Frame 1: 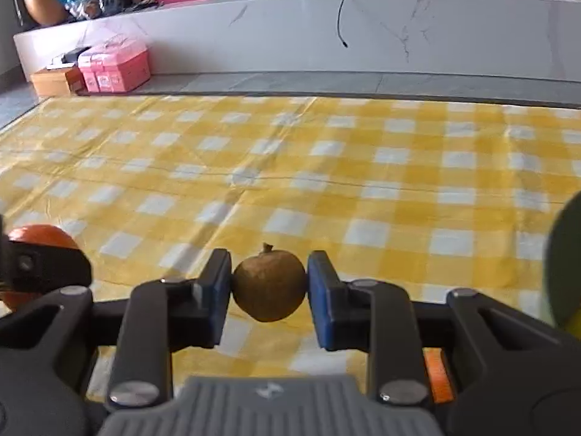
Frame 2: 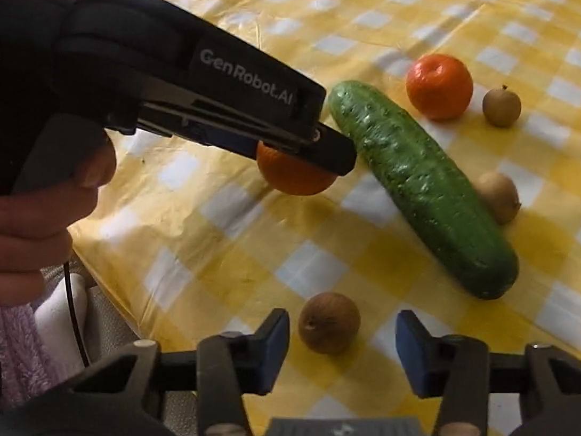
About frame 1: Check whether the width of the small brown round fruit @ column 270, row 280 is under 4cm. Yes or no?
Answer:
Yes.
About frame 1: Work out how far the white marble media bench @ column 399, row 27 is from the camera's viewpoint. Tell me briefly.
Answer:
Maybe 154cm.
